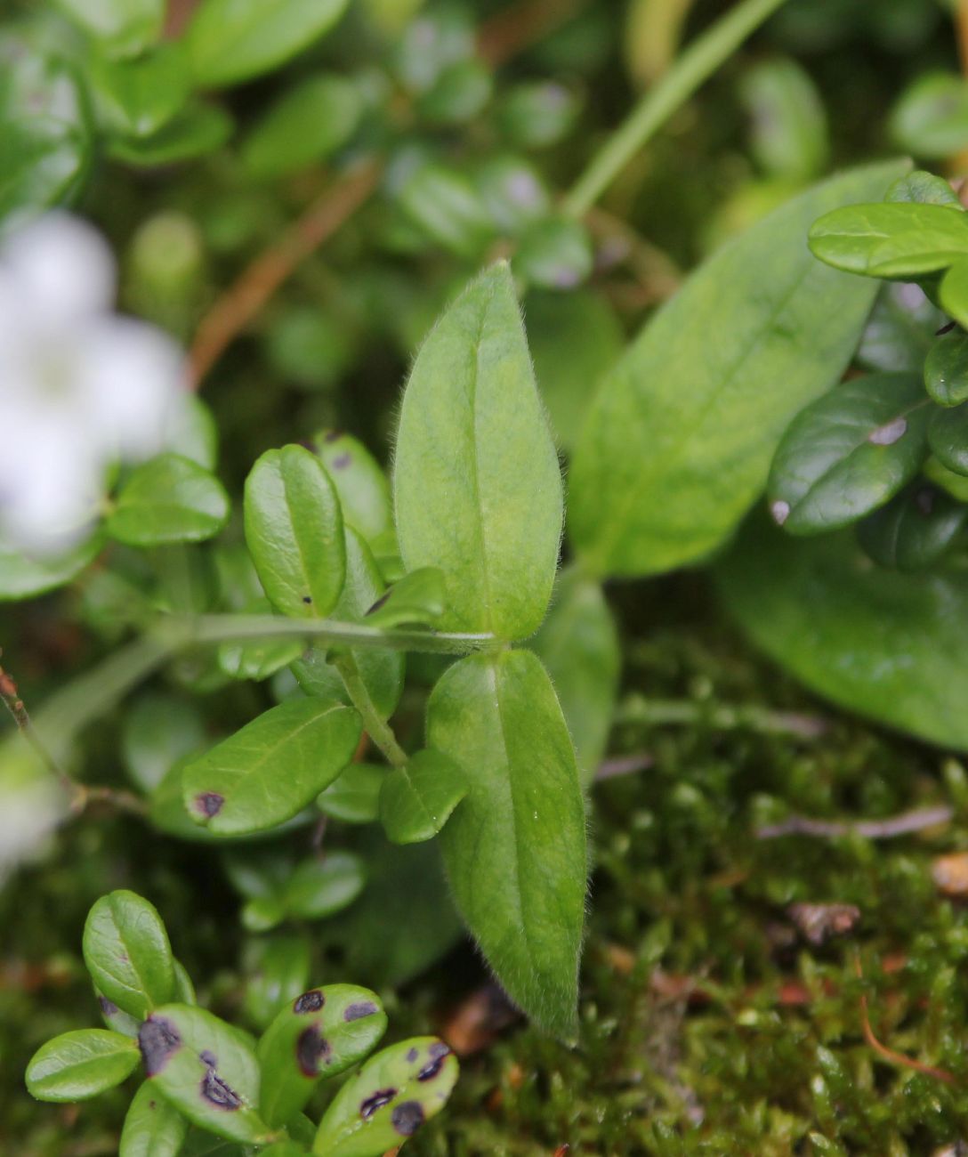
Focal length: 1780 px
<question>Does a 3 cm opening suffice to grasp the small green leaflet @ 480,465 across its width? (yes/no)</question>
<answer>yes</answer>
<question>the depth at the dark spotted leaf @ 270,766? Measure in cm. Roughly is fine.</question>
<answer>15</answer>
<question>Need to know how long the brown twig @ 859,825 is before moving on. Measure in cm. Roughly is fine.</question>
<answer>2</answer>
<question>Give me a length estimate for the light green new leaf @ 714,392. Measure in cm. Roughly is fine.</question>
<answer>5</answer>
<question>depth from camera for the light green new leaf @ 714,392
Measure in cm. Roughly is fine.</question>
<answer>17</answer>
